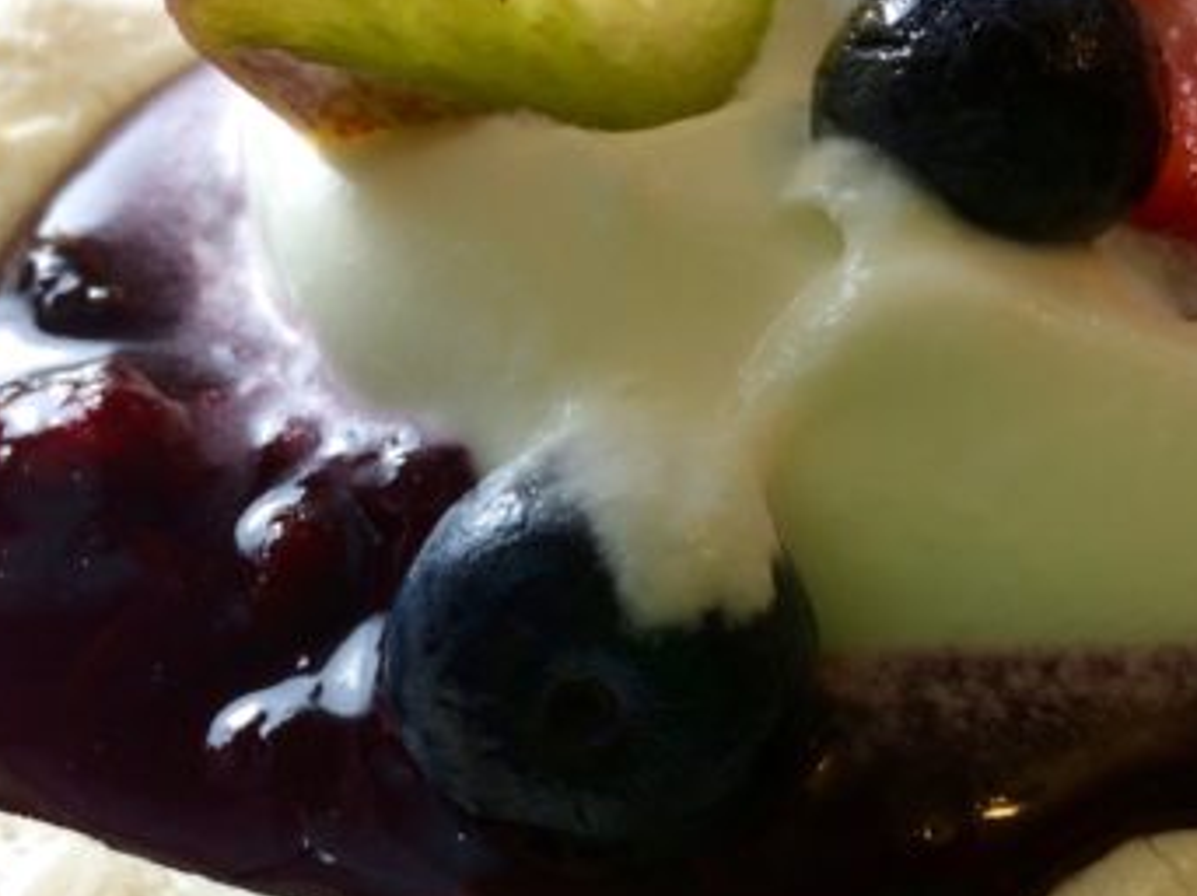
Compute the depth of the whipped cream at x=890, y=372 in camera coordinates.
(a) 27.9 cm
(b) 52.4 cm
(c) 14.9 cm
(c) 14.9 cm
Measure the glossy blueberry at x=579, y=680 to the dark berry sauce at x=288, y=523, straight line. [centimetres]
1.6 cm
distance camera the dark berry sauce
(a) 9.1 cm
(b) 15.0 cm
(b) 15.0 cm
